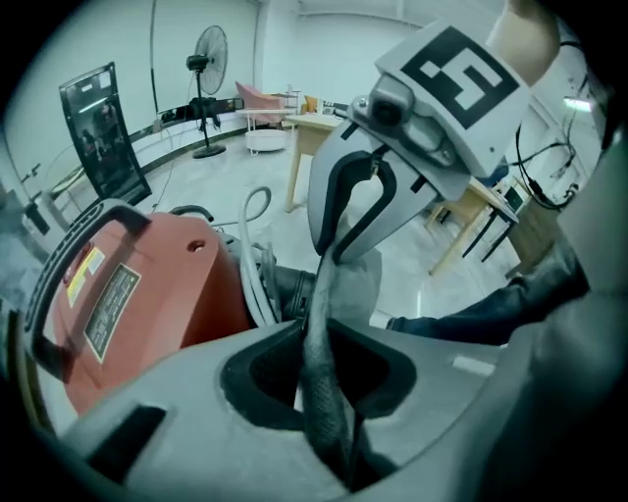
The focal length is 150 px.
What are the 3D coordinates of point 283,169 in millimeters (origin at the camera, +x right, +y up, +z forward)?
(-263, 663, 1163)

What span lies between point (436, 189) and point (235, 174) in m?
1.325

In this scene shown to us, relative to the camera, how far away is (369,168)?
121 mm

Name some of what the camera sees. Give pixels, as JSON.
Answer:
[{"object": "black screen", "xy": [103, 128]}, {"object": "fan", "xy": [208, 59]}, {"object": "red vacuum cleaner", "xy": [136, 285]}, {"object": "grey fabric dust bag", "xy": [323, 392]}]

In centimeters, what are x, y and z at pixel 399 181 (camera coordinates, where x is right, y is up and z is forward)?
(6.5, 4.9, 9.8)

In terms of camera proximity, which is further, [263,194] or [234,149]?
[234,149]

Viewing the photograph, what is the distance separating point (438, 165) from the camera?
0.079 m

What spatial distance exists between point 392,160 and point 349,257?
8.6 cm

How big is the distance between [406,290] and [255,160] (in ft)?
5.180

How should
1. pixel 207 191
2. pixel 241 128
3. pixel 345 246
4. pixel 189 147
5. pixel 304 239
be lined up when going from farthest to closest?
pixel 241 128
pixel 189 147
pixel 207 191
pixel 304 239
pixel 345 246

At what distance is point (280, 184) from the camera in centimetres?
98.9

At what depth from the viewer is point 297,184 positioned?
1.004 m

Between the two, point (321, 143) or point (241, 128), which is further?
point (241, 128)

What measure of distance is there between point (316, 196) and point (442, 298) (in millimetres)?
817

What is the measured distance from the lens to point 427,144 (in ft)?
0.246

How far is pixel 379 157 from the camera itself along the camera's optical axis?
0.102 metres

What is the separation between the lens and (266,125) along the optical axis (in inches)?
86.36

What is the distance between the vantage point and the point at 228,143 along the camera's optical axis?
1.648 m
